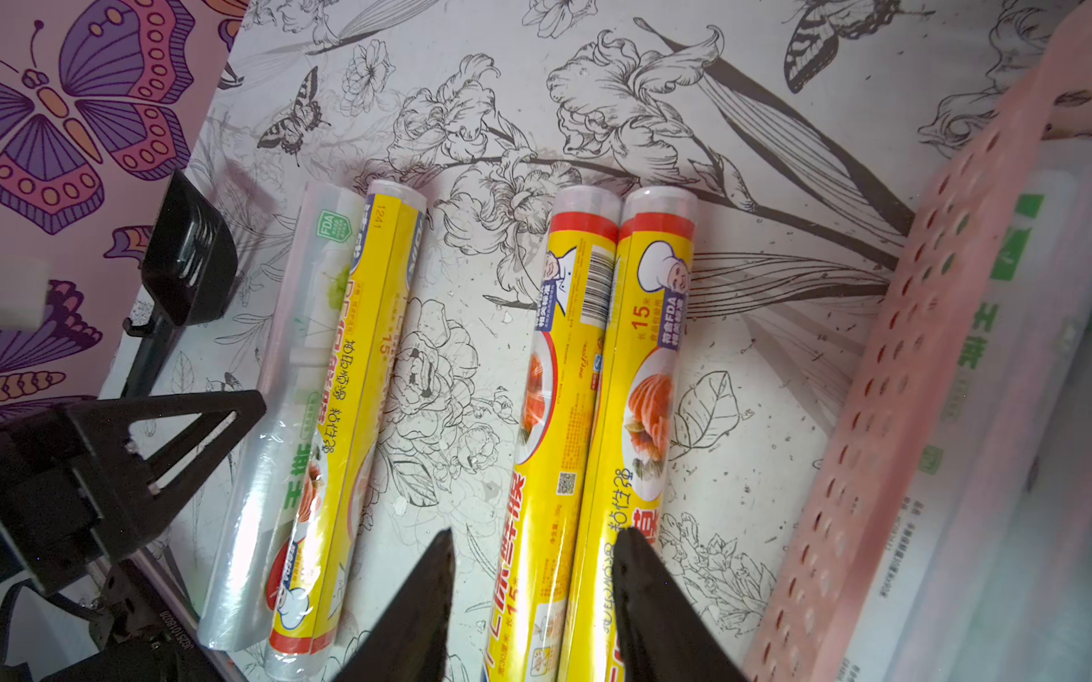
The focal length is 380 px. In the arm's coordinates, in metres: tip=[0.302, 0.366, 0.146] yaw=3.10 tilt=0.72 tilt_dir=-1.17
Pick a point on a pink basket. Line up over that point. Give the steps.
Pink basket: pixel (968, 200)
Spot straight below the gripper: (607, 484)
Gap right in the picture ≈ 0.132 m
Gap up in the picture ≈ 0.102 m
Picture right, in the arm's axes = (cos(yaw), sin(yaw)) = (cos(3.10), sin(3.10)) = (-0.999, 0.042)
Picture up, in the arm's axes = (-sin(yaw), cos(yaw)) = (-0.042, -0.999)
Move = gap right × picture right + gap up × picture up = 0.132 × (-0.999, 0.042) + 0.102 × (-0.042, -0.999) = (-0.136, -0.096) m
Target = tip + move = (0.302, 0.366) + (-0.136, -0.096) = (0.166, 0.270) m
Length of the move = √((-0.136)² + (-0.096)²) = 0.166 m
Lined up before the move (within 0.02 m)? 0.166 ≥ 0.02, so no
